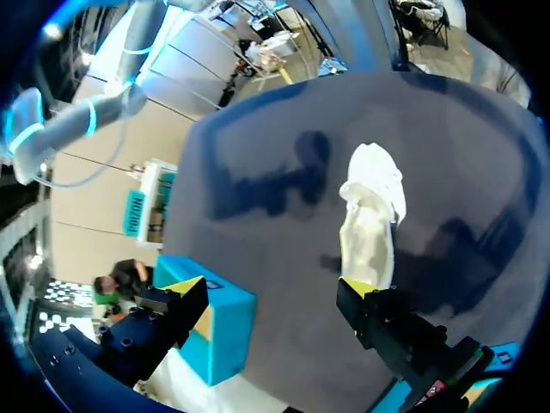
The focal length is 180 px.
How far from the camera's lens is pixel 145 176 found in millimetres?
1430

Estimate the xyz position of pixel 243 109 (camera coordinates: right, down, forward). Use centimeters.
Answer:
(-11.1, -37.7, 59.7)

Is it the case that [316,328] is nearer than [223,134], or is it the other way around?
[316,328]

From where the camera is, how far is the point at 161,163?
1.406 m

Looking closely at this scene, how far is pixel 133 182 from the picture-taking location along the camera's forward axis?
61.19 inches

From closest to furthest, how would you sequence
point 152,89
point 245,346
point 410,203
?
point 410,203 < point 245,346 < point 152,89

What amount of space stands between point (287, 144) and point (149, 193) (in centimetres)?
142.2

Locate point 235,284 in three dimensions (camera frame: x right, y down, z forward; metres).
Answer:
(-0.109, 0.208, 0.480)

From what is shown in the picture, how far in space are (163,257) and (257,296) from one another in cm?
35.8

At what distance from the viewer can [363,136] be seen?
0.338 m

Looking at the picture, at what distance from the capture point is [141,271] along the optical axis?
1.410 metres

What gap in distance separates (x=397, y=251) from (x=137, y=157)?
2126 mm

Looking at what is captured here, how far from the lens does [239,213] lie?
51.2 centimetres

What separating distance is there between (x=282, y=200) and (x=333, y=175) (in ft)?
0.442

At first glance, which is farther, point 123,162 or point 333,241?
point 123,162

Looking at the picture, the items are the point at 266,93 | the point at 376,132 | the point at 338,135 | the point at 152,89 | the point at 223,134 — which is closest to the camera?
the point at 376,132

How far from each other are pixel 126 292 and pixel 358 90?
229.6 cm

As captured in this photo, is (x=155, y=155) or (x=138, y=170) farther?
(x=155, y=155)

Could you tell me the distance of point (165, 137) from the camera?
1638 millimetres

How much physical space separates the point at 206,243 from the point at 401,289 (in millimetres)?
571

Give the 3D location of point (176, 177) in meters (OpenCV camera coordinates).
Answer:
(-0.496, -0.171, 0.828)

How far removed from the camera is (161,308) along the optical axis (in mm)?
58

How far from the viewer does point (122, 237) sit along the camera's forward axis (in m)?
1.650
